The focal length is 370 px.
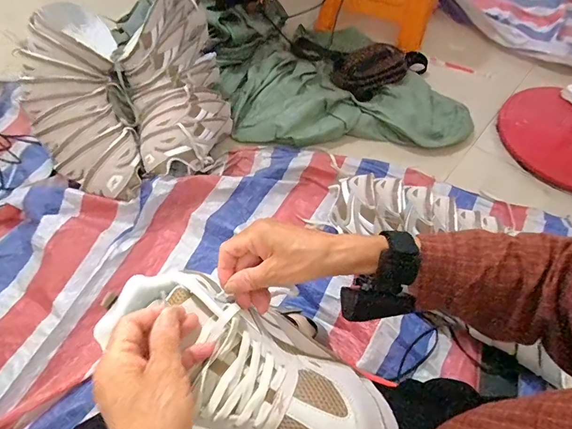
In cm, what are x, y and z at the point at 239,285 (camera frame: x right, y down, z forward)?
(-4.3, 6.4, 33.5)

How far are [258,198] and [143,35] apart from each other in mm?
454

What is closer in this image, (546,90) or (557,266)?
(557,266)

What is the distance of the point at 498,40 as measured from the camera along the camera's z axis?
119.3 cm

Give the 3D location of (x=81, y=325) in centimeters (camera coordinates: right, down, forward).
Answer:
(-39.5, 21.5, 71.1)

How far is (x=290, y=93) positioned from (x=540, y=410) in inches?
35.48

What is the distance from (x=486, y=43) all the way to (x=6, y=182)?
1.436 m

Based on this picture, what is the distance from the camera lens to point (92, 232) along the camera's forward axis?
0.810 metres

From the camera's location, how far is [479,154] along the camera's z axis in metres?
0.991

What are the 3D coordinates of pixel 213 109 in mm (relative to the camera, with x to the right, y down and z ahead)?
(-183, -268, 934)

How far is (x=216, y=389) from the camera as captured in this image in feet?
1.016

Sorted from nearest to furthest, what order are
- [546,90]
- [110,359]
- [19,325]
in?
[110,359] < [19,325] < [546,90]

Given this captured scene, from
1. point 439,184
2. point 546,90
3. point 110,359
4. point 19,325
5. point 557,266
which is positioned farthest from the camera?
point 546,90

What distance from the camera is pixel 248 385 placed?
318 millimetres

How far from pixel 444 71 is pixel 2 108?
130.0 cm

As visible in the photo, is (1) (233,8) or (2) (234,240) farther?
(1) (233,8)

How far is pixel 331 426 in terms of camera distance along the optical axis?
0.304 meters

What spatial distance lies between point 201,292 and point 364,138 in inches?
31.38

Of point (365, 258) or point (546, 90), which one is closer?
point (365, 258)

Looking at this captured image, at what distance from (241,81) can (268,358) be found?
0.923 metres

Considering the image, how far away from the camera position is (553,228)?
0.841 meters

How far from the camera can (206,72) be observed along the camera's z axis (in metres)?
0.956

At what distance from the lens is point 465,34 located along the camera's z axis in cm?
117.8
